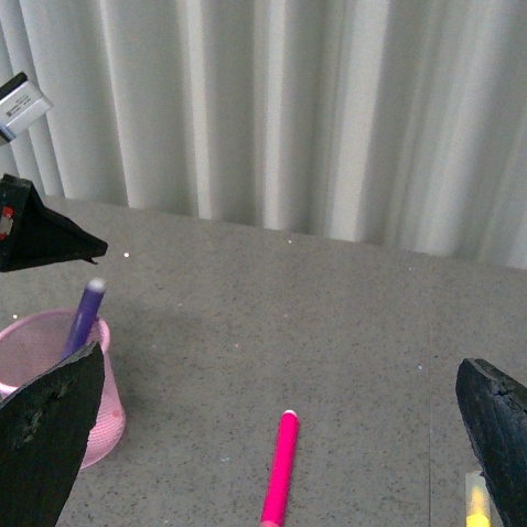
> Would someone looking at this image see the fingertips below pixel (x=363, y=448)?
no
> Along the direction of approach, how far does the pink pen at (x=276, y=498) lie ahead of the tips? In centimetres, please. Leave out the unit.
11
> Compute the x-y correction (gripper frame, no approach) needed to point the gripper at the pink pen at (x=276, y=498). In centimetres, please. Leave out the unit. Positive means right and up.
1, -23
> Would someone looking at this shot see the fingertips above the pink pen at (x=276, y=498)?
yes
